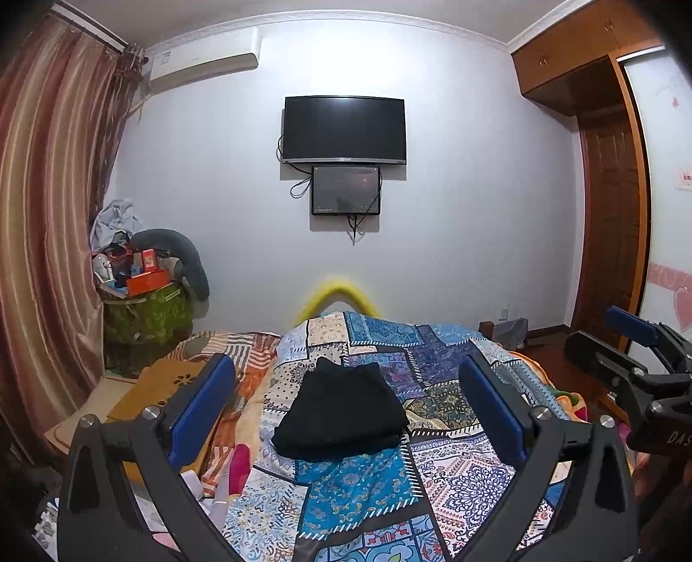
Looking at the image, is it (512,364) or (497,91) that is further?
(497,91)

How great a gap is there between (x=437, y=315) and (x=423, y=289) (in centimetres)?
23.8

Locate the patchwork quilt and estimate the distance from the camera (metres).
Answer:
(451, 461), 0.347 metres

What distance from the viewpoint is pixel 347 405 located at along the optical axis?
546 mm

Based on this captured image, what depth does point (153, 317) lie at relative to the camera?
116.9cm

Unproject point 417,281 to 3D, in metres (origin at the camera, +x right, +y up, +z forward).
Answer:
(0.465, 0.000, 1.720)

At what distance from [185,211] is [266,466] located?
162.3 cm

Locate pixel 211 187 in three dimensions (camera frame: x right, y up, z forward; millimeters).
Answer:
(-849, 592, 1479)

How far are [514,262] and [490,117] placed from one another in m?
1.105

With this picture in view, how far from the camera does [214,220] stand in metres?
1.525

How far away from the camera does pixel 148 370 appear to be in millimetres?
690

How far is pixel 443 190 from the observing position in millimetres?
1589

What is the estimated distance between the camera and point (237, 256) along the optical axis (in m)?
1.589

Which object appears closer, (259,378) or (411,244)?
(259,378)

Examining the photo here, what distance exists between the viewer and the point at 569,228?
1.729 metres

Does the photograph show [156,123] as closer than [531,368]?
No

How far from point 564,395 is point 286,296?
60.46 inches

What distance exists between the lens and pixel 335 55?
132.0cm
